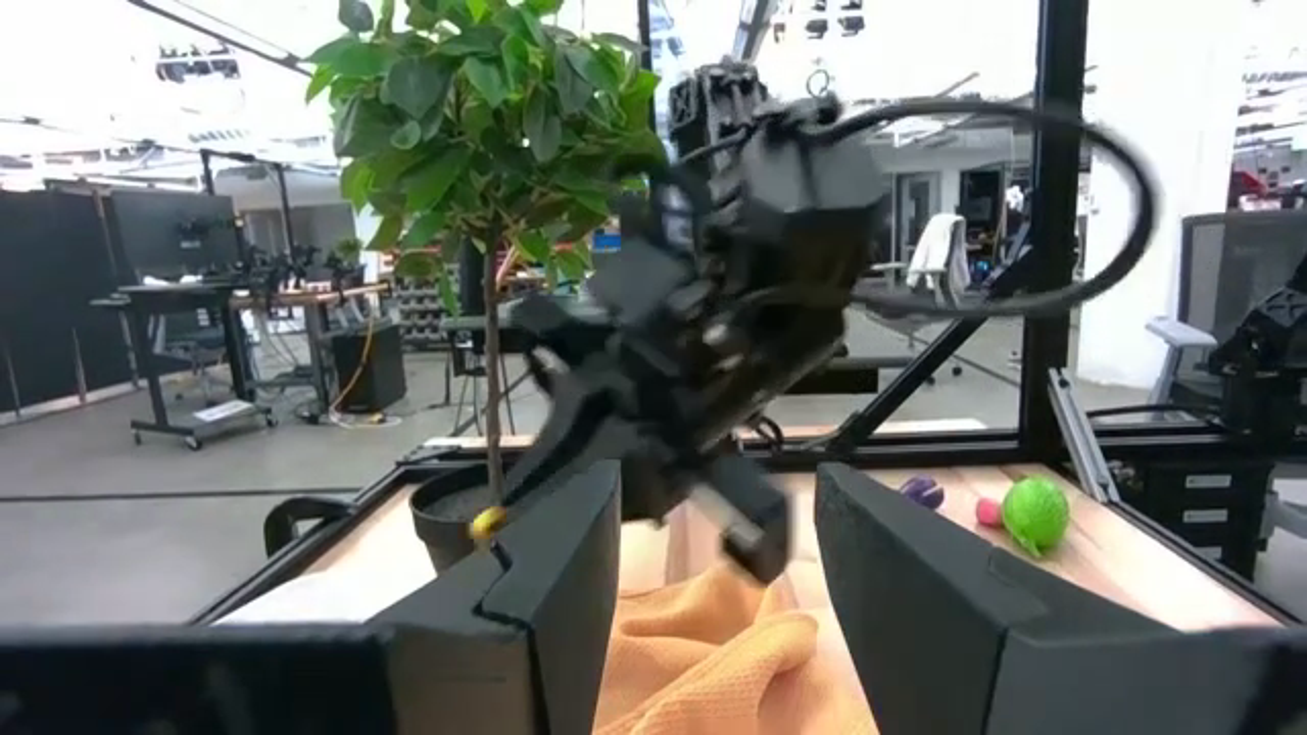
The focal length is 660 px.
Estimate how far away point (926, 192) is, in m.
4.56
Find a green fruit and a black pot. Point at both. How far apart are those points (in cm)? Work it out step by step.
Green fruit: at (1036, 511), depth ≈ 56.1 cm
Black pot: at (464, 499), depth ≈ 52.2 cm
Difference in the image plane ≈ 47.7 cm
Depth difference = 56.1 - 52.2 = 3.9 cm
Distance = √(difference in the image plane² + depth difference²) = √(47.7² + 3.9²) = 47.9 cm
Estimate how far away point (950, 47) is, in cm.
442.1
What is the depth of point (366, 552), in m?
0.60
